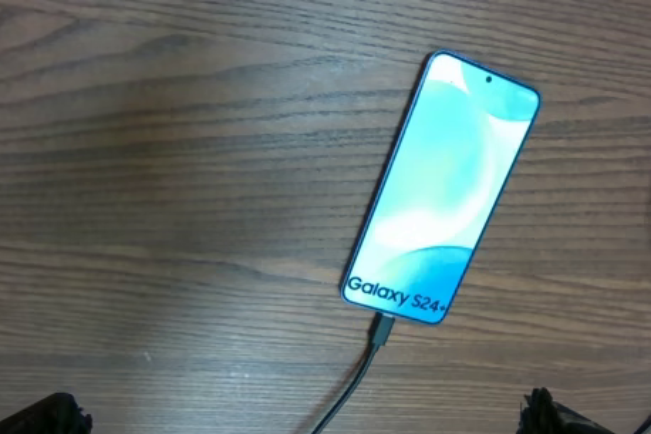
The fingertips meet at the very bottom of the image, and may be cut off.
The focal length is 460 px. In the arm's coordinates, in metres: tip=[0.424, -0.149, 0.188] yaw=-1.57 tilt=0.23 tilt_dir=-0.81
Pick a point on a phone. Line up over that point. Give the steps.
Phone: at (472, 111)
Going straight down, the gripper lands at: (254, 217)
Error right in the picture ≈ 0.130 m
Error up in the picture ≈ 0.063 m
Picture right, in the arm's axes = (cos(yaw), sin(yaw)) = (cos(-1.57), sin(-1.57)) = (0.001, -1.000)
Picture up, in the arm's axes = (-sin(yaw), cos(yaw)) = (1.000, 0.001)
Move = error right · picture right + error up · picture up = 0.130 · (0.001, -1.000) + 0.063 · (1.000, 0.001) = (0.063, -0.130) m
Goal = tip + move = (0.424, -0.149) + (0.063, -0.130) = (0.487, -0.279) m
Length of the move = √(0.063² + (-0.130)²) = 0.144 m
Lined up before the move (within 0.02 m)? 0.144 ≥ 0.02, so no
